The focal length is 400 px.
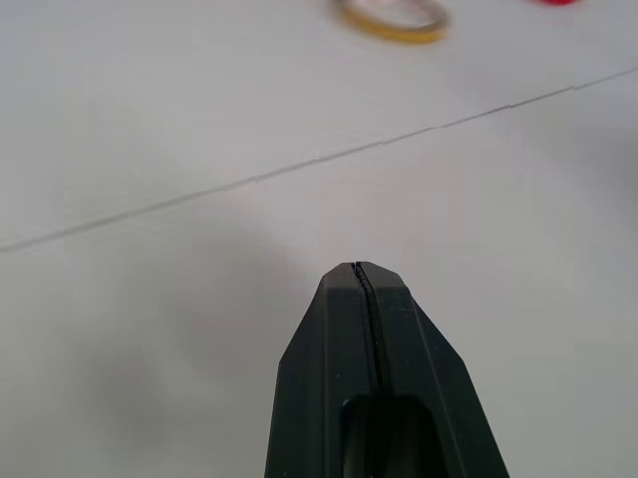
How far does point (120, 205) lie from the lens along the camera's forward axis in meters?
0.194

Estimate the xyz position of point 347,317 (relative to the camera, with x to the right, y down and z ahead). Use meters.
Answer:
(0.005, 0.013, 0.068)

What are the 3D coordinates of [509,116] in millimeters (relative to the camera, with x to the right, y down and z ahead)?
(144, -94, 295)

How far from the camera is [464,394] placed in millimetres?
60

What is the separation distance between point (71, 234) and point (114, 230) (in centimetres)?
1.8

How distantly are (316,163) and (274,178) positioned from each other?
0.095ft

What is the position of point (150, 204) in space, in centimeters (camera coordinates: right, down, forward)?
(-8.5, -1.8, 19.7)

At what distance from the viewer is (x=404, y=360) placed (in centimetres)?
6.1

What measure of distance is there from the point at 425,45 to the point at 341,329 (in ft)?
1.169

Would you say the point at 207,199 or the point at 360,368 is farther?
the point at 207,199

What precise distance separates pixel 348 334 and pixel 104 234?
0.157 metres

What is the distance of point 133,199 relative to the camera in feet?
0.648

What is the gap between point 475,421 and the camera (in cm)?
5.7

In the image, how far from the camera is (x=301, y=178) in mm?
224

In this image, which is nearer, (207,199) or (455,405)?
(455,405)

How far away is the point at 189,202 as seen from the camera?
7.90 inches

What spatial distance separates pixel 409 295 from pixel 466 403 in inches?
0.85

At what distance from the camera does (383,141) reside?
0.256 m

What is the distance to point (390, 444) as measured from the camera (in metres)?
0.061
